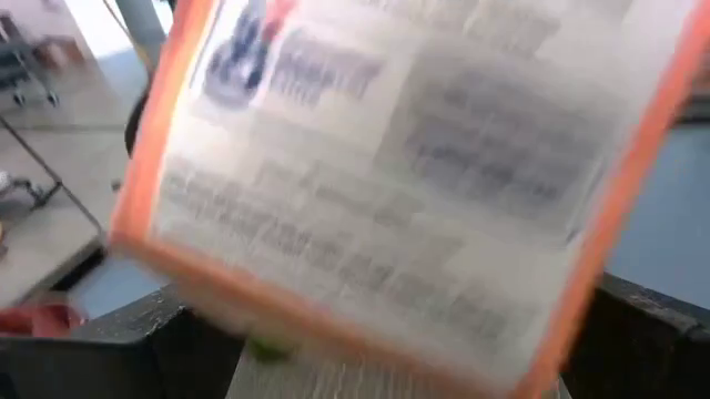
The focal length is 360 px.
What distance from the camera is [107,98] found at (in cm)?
362.7

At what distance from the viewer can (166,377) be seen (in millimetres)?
64

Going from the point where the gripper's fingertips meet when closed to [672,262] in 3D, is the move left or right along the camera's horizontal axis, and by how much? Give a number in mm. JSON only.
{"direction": "right", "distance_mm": 254}

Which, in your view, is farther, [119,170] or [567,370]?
[119,170]

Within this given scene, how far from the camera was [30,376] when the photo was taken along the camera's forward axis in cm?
4.1

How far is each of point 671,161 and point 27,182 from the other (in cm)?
337.7

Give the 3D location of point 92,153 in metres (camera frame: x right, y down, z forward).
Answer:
(-2.014, -0.376, 2.699)

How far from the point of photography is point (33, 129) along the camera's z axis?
3319 millimetres

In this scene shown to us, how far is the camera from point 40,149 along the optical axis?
2.942 metres

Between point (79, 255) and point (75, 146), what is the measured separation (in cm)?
322.6

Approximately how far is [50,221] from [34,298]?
7.311 feet

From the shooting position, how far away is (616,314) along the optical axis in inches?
2.77

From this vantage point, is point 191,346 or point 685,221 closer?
point 191,346

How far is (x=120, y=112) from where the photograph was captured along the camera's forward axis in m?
3.205

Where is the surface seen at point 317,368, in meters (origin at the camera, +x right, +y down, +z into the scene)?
(-0.029, 0.121, 0.262)

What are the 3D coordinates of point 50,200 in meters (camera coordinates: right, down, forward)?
(-1.947, -0.018, 2.249)

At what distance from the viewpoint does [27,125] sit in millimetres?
3349

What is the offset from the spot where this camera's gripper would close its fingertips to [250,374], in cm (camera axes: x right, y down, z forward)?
(-9.0, 10.8, 15.6)

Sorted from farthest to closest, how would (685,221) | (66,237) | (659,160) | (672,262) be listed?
(66,237)
(659,160)
(685,221)
(672,262)

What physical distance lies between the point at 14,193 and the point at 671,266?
10.769ft

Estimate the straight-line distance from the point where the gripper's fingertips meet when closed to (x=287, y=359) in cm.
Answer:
20.0

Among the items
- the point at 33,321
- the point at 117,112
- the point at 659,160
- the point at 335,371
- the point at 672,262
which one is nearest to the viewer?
the point at 33,321

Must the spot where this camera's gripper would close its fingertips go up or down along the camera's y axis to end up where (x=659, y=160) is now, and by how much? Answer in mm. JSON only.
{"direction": "up", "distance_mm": 70}

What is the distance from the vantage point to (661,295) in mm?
72

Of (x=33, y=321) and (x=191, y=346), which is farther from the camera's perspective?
(x=33, y=321)

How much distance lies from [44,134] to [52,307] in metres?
4.072
